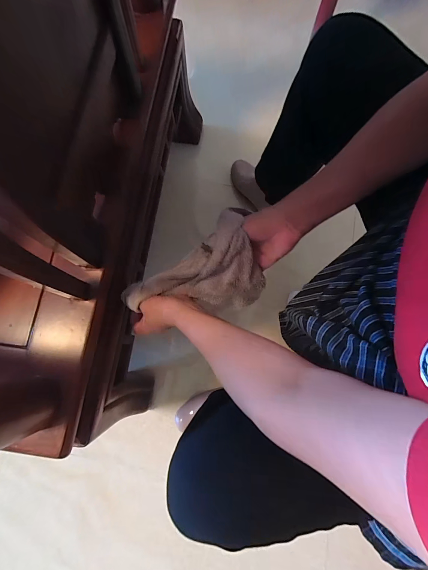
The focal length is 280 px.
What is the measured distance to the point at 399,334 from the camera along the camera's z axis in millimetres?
228

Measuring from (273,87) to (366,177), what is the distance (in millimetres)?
1042

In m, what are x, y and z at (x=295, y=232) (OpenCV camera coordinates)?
(0.107, -0.069, 0.363)

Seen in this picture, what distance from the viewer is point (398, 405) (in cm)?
16.9

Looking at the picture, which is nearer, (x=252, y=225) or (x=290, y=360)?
(x=290, y=360)

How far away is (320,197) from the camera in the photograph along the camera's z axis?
0.342 metres

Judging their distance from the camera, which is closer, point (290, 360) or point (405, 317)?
point (405, 317)

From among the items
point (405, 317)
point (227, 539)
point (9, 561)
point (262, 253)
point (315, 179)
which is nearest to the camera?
point (405, 317)

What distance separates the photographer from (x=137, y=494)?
676 millimetres

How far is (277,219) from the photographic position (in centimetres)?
35.8

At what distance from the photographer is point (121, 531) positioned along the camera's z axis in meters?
0.662

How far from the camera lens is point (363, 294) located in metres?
0.323

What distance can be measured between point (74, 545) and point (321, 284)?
2.696ft

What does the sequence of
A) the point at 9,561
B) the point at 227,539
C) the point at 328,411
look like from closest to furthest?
the point at 328,411 → the point at 227,539 → the point at 9,561

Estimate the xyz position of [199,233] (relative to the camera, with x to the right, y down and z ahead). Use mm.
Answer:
(-52, -186, 1001)

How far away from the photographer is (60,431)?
0.367 metres

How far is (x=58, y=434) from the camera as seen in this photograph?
1.196 feet

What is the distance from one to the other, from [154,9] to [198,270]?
0.541 metres

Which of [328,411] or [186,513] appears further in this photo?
[186,513]

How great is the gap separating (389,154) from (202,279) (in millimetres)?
272

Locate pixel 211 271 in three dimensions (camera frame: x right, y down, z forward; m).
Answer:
(-0.004, -0.019, 0.390)

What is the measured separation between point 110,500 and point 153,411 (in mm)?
225

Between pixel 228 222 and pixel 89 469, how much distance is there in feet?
2.282
